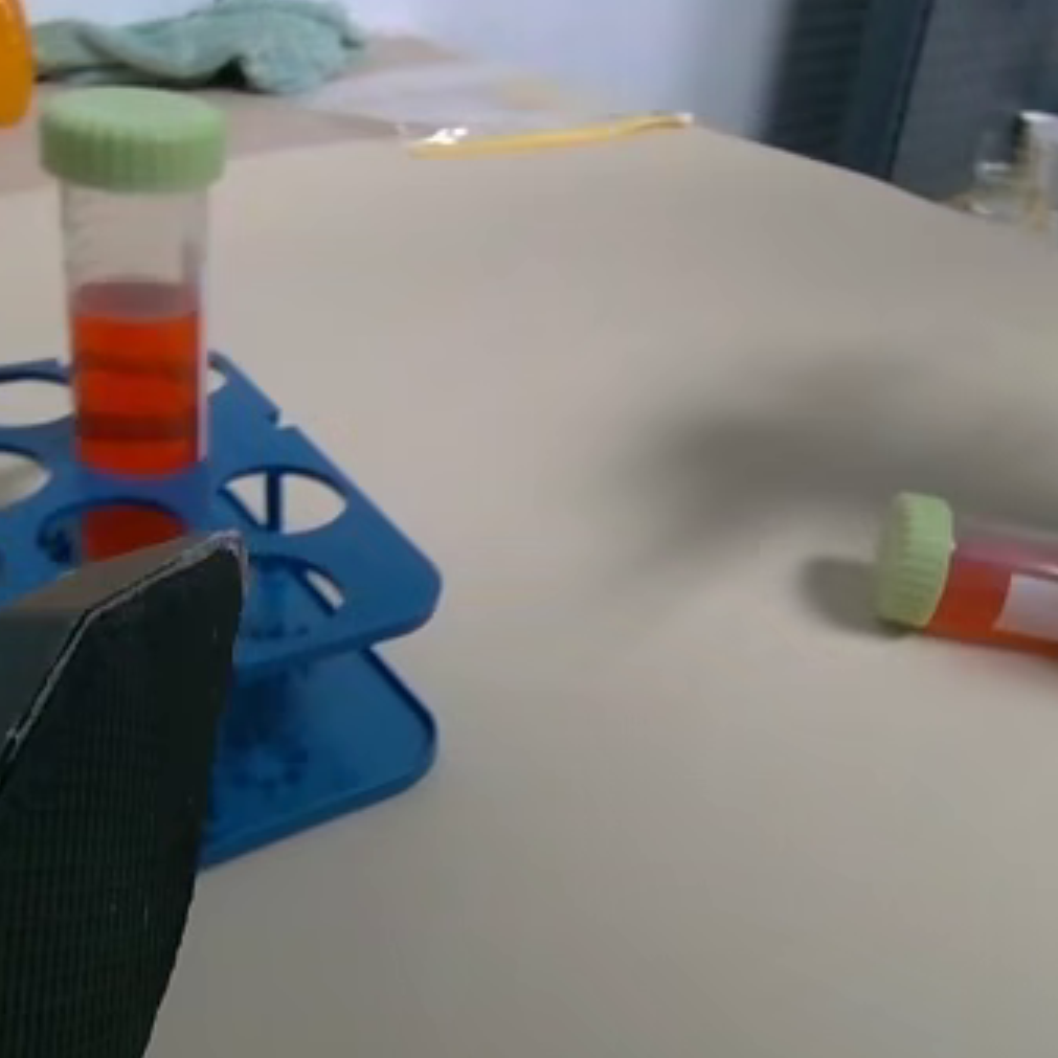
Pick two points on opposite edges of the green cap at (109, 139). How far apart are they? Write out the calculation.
Physical size ≈ 3.2 cm
Edges: (42, 139), (224, 139)
Size in the image = 224 − 42 = 182 px
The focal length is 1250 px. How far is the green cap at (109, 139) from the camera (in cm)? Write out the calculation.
Distance = focal length × physical size / size in the image = 1250 × 3.2 / 182 = 22.0 cm
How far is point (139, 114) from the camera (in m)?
0.231
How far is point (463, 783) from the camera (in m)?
0.254
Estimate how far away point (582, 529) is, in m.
0.346
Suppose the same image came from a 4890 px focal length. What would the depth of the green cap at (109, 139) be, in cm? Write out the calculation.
Distance = focal length × physical size / size in the image = 4890 × 3.2 / 182 = 86.0 cm
